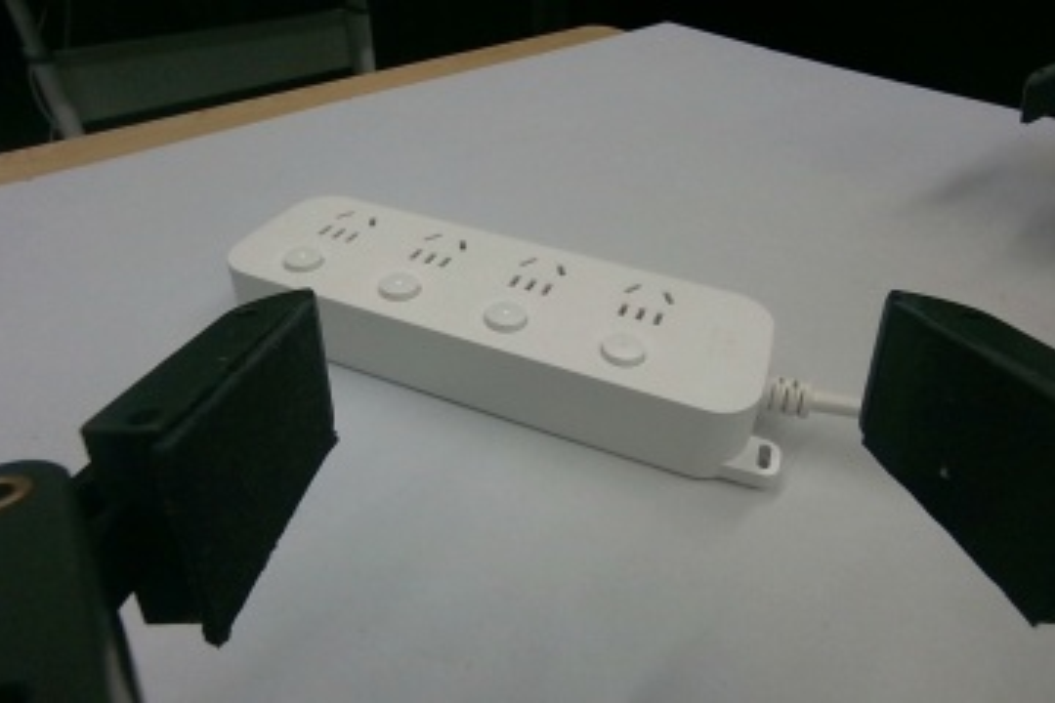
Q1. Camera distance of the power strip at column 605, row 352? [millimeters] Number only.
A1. 208

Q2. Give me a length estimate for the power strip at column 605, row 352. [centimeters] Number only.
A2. 20.1

